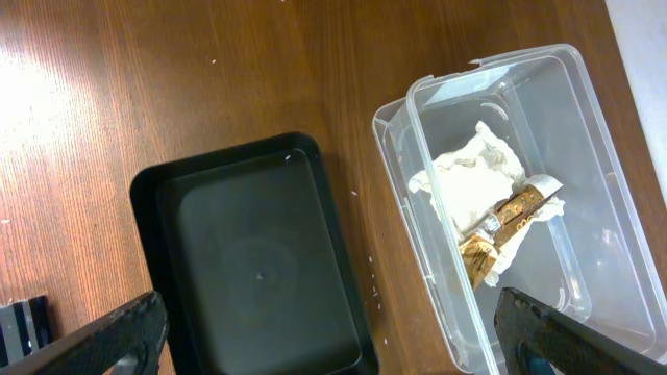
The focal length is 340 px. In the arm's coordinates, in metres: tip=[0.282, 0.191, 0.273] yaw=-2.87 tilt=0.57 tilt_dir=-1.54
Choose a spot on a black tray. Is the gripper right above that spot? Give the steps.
Black tray: at (248, 261)
Where the gripper would land: (294, 243)
Gap right in the picture ~ -0.049 m
Gap up in the picture ~ -0.021 m
Picture right, in the arm's axes = (cos(yaw), sin(yaw)) = (cos(-2.87), sin(-2.87)) = (-0.963, -0.268)
Picture up, in the arm's axes = (-sin(yaw), cos(yaw)) = (0.268, -0.963)
Move = gap right * picture right + gap up * picture up = -0.049 * (-0.963, -0.268) + (-0.021) * (0.268, -0.963) = (0.042, 0.033) m
Target = tip + move = (0.282, 0.191) + (0.042, 0.033) = (0.324, 0.224) m
Distance to move = sqrt(0.042**2 + 0.033**2) = 0.053 m
Lined up (within 0.02 m)? 0.053 >= 0.02, so no
